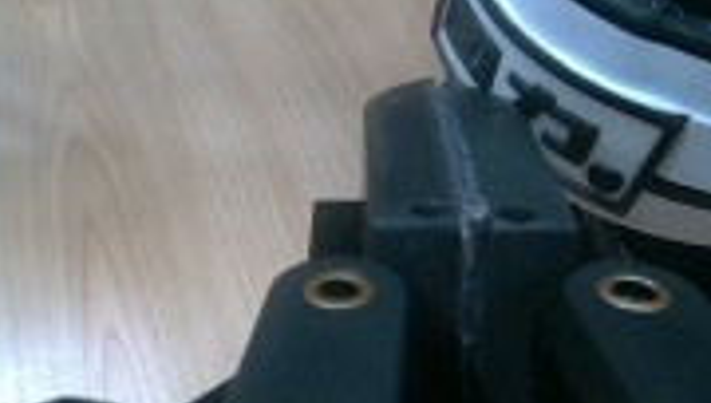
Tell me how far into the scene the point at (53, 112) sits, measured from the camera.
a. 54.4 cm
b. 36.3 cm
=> b. 36.3 cm
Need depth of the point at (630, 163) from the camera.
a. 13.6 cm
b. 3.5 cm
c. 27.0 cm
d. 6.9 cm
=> a. 13.6 cm
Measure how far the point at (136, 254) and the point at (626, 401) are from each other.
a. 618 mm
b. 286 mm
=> b. 286 mm
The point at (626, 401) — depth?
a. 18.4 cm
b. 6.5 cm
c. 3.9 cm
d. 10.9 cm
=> b. 6.5 cm
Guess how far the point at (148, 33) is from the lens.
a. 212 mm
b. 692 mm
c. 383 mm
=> c. 383 mm
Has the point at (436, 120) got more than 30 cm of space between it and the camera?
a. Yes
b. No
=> b. No
